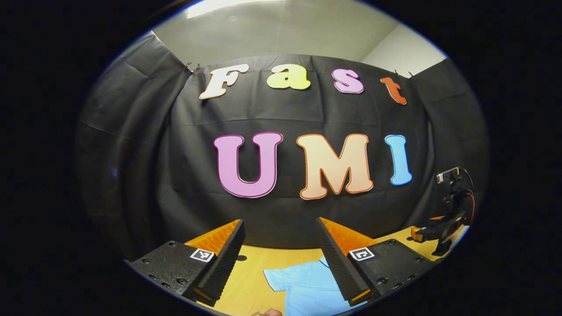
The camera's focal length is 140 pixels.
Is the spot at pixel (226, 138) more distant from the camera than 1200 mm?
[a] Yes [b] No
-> [b]
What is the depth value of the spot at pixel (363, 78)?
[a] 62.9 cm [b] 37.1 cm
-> [a]
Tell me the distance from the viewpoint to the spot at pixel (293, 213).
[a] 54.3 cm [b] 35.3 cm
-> [a]
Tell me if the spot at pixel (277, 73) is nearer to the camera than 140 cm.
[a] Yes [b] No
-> [a]
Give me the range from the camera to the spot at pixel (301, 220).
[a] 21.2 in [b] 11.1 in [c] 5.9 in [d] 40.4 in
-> [a]
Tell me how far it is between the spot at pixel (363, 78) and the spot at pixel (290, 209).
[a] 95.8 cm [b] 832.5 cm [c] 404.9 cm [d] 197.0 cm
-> [a]
